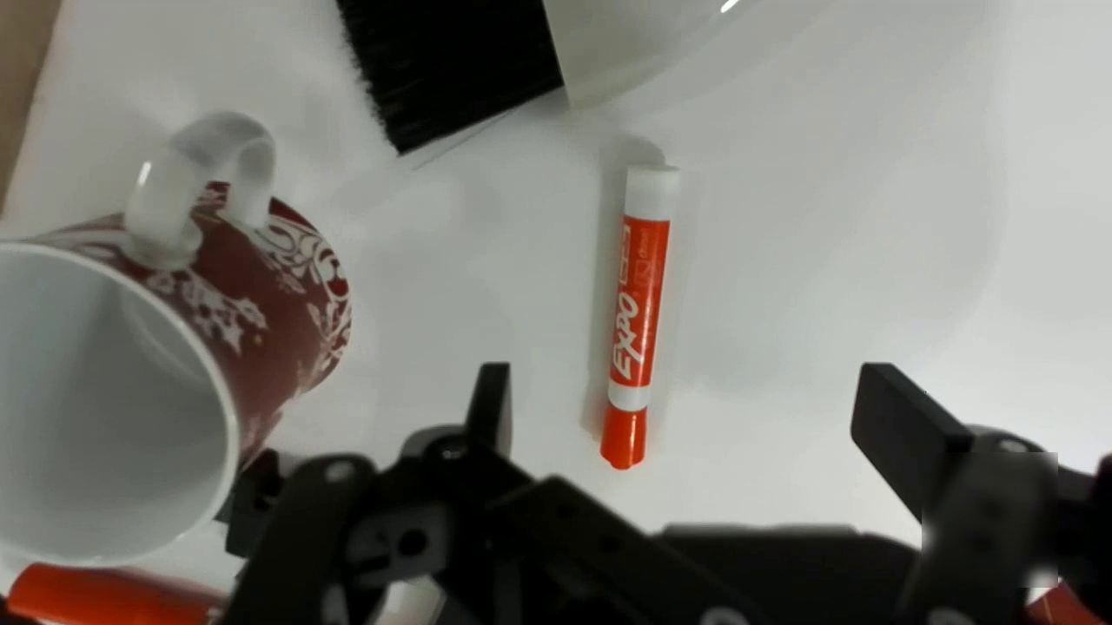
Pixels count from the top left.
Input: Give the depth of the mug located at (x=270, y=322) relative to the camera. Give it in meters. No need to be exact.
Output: 0.19 meters, roughly.
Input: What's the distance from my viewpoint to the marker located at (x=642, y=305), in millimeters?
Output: Estimated at 230 millimeters.
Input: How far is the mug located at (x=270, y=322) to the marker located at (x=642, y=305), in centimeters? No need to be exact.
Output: ~12 centimeters
